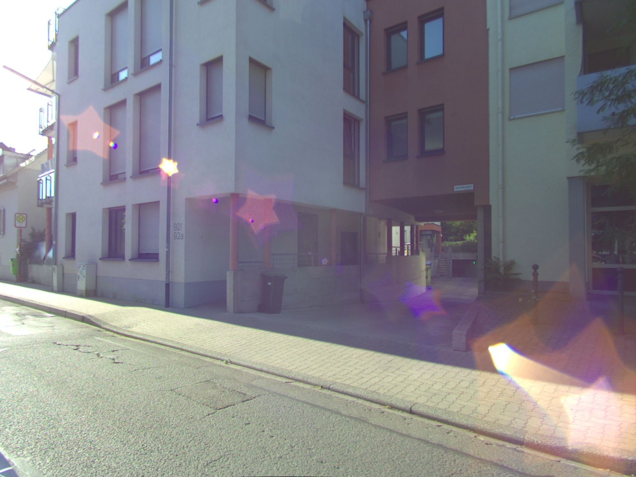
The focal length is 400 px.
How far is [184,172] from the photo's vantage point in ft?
31.6

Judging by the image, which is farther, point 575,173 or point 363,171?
point 363,171

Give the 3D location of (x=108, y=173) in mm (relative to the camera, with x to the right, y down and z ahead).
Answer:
(-6702, -2003, 12181)

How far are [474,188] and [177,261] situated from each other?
8.50m

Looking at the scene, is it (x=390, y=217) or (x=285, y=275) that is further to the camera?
(x=390, y=217)

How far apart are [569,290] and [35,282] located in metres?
19.4

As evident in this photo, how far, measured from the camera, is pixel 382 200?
1346 cm

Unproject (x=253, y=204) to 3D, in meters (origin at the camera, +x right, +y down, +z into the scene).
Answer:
(-1.60, -0.80, 9.67)

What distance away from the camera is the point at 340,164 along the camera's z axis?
1242 cm

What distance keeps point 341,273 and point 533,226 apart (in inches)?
212

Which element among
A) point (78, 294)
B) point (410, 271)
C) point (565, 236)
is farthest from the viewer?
point (410, 271)

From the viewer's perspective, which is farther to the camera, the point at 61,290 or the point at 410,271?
the point at 410,271

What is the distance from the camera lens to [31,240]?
57.4ft

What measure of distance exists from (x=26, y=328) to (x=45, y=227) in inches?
337

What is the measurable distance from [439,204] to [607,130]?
524 cm

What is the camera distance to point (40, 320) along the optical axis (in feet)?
33.0

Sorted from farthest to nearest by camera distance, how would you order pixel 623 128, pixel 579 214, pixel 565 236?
1. pixel 565 236
2. pixel 579 214
3. pixel 623 128

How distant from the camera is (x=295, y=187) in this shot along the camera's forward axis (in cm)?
1047

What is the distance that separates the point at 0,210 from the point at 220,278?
15.8m

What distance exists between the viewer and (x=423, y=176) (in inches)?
499

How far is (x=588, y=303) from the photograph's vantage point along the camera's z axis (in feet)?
31.3

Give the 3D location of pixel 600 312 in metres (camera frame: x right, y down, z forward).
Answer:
(5.90, 1.51, 8.81)

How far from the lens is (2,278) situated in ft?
60.5
